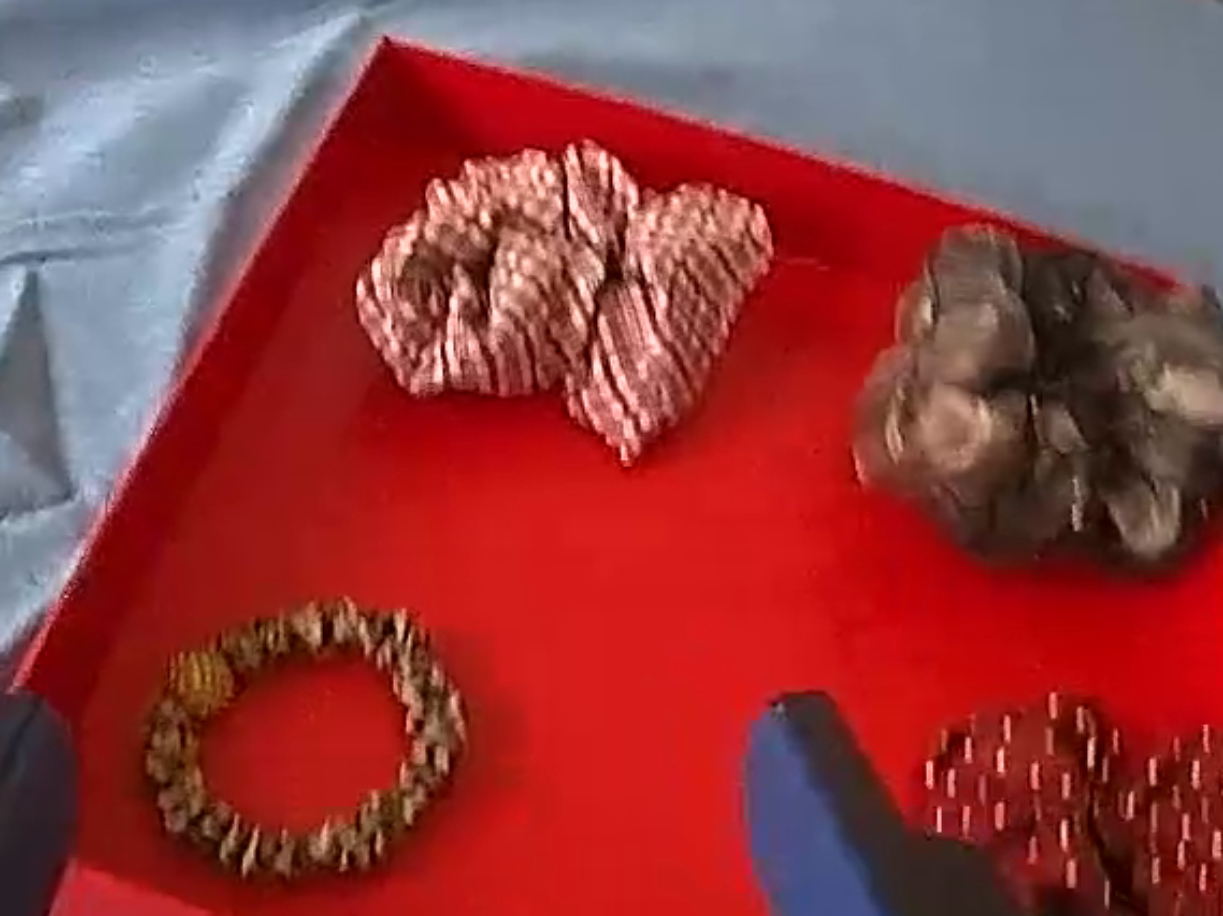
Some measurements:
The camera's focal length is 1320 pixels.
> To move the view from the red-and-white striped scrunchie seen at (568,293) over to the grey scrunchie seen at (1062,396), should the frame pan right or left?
Right.
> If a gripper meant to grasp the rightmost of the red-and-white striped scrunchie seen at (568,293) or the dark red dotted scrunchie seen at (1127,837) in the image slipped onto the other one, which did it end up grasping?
The red-and-white striped scrunchie.
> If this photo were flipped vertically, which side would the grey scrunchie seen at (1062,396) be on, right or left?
Right.
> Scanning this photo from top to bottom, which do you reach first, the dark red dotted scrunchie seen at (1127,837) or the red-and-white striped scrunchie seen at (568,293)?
The red-and-white striped scrunchie.
